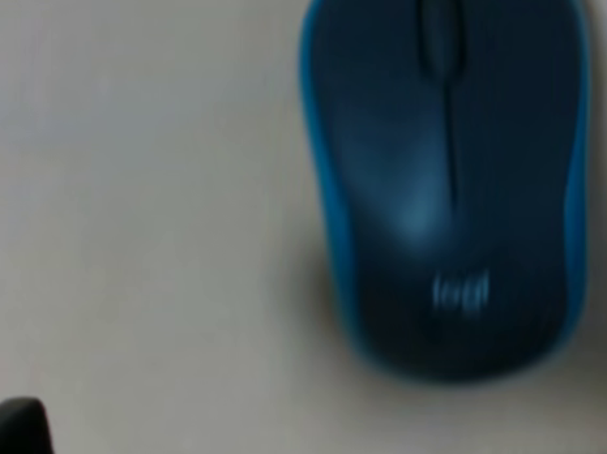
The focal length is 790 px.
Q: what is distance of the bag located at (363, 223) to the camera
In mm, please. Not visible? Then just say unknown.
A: unknown
